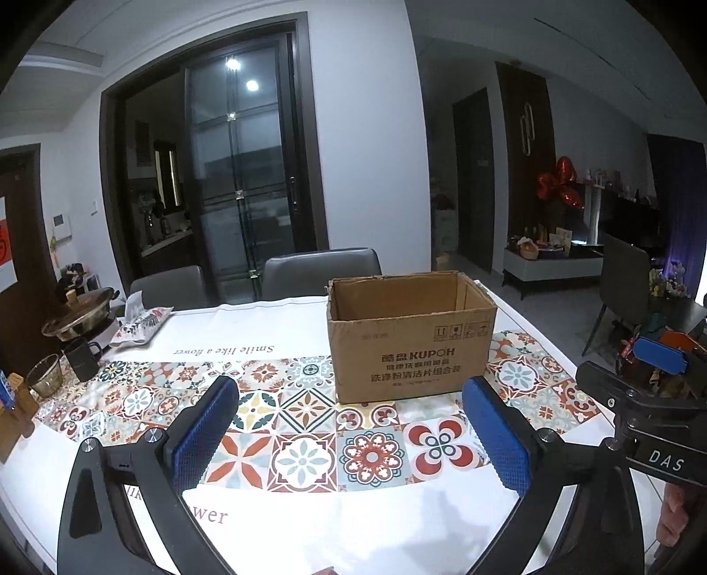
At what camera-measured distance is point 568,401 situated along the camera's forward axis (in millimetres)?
316

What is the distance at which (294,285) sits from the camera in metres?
0.82

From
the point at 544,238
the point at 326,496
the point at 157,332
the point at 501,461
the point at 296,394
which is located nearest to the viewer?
the point at 501,461

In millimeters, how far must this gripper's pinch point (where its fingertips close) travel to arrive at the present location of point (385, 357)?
234

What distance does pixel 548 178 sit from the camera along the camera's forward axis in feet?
6.21

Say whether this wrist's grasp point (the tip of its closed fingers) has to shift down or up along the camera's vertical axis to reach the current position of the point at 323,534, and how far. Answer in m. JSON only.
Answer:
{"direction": "down", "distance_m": 0.218}

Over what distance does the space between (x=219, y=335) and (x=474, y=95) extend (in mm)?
3282

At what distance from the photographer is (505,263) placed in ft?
7.73

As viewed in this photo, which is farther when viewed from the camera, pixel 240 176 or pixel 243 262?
pixel 243 262

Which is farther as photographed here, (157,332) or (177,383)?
(157,332)

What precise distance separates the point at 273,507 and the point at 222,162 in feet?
5.51

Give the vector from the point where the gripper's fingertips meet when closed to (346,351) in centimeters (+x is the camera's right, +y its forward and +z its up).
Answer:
(-0.5, 22.1, -3.1)

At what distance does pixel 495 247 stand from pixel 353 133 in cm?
207.5

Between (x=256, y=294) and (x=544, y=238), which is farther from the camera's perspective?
(x=544, y=238)

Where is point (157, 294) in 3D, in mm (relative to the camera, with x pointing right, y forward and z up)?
(-716, 830, 24)

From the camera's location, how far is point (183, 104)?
1136 mm

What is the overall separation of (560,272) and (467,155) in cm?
182.4

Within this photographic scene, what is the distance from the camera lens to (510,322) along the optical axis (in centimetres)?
55.7

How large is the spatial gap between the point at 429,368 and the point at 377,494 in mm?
188

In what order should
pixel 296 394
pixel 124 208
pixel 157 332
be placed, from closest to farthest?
pixel 296 394
pixel 157 332
pixel 124 208

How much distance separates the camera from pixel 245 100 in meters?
1.20

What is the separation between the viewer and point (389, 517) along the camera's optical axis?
0.746 feet

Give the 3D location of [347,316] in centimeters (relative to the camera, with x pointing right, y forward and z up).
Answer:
(-0.5, 48.9, -2.9)

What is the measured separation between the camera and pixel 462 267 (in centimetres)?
303.2

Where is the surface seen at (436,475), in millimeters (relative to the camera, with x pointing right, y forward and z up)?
(105, 270, -212)

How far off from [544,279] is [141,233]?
4073mm

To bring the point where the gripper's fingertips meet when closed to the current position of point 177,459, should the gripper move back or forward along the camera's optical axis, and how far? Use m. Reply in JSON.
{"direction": "back", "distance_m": 0.071}
